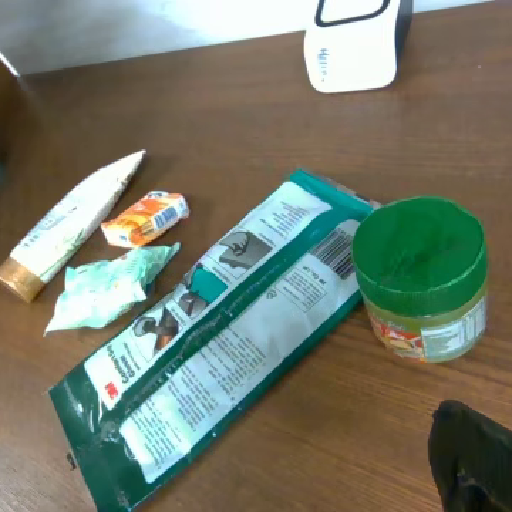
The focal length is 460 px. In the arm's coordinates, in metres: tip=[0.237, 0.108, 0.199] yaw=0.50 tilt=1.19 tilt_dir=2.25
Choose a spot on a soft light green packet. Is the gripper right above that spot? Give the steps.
Soft light green packet: at (105, 283)
Where the gripper would land: below the image
Offset right in the image ≈ -0.170 m
Offset up in the image ≈ 0.217 m
Image right, in the arm's axes = (cos(yaw), sin(yaw)) = (cos(0.50), sin(0.50)) = (0.878, 0.479)
Image up, in the arm's axes = (-sin(yaw), cos(yaw)) = (-0.479, 0.878)
Move = offset right × image right + offset up × image up = -0.170 × (0.878, 0.479) + 0.217 × (-0.479, 0.878) = (-0.253, 0.109) m
Goal = tip + move = (0.237, 0.108) + (-0.253, 0.109) = (-0.016, 0.217) m
Distance to move = √((-0.253)² + 0.109²) = 0.275 m
Lined up (within 0.02 m)? 0.275 ≥ 0.02, so no
